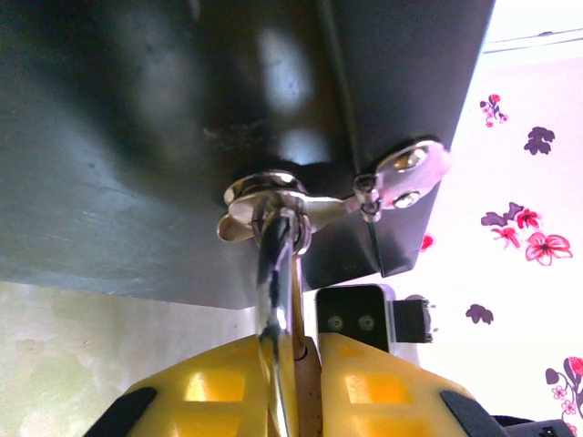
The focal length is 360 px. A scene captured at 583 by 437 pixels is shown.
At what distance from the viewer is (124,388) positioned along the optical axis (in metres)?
0.160

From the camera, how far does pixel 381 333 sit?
0.624ft

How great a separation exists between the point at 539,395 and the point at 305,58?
0.702 metres

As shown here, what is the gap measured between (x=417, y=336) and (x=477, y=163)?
0.580m

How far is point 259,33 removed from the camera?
45 millimetres

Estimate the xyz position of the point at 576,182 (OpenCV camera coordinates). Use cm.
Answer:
(49.7, -6.3, 61.8)

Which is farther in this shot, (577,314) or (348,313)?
(577,314)

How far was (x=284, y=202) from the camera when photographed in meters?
0.069

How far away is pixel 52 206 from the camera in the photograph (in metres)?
0.074

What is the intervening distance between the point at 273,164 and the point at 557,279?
0.694 meters

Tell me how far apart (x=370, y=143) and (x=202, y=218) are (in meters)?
0.043

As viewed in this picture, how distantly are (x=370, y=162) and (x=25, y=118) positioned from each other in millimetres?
58

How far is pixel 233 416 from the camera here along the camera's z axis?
0.182 ft

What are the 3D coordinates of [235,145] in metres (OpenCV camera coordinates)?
(-0.010, -0.013, 0.063)

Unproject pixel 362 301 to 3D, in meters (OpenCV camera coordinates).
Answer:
(0.039, 0.046, 0.197)

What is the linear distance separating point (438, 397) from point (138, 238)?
7.6cm

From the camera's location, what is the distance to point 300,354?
78mm

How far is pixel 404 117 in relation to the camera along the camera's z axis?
61mm

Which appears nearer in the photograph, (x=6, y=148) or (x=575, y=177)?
(x=6, y=148)

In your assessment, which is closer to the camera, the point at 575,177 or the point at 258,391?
the point at 258,391

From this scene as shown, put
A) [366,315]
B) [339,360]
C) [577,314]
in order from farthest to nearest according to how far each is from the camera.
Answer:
[577,314]
[366,315]
[339,360]

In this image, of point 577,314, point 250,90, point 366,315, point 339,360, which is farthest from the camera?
point 577,314

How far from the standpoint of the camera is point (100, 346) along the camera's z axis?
0.486 feet
